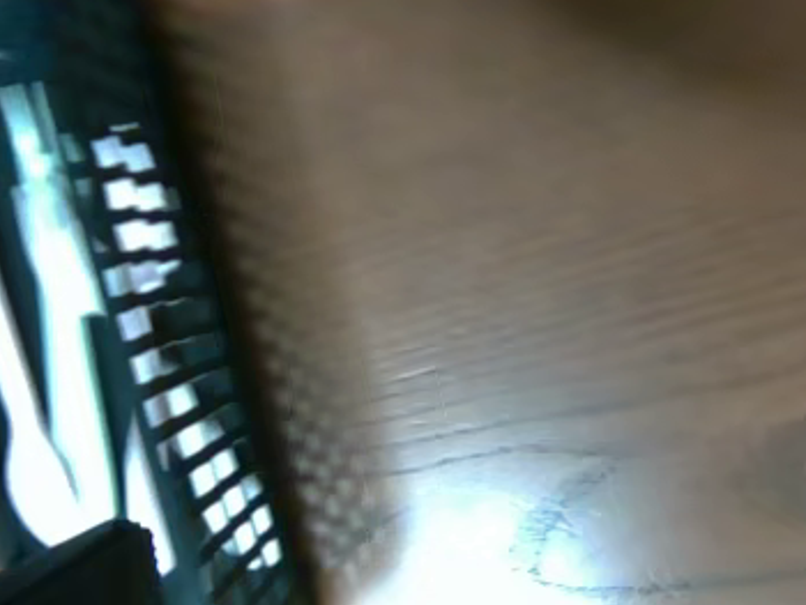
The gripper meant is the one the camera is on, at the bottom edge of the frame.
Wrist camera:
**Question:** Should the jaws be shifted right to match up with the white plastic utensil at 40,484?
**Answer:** No.

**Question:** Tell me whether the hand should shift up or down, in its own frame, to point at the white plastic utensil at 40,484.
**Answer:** down

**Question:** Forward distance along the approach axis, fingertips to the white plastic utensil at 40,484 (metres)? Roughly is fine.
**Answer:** 0.15

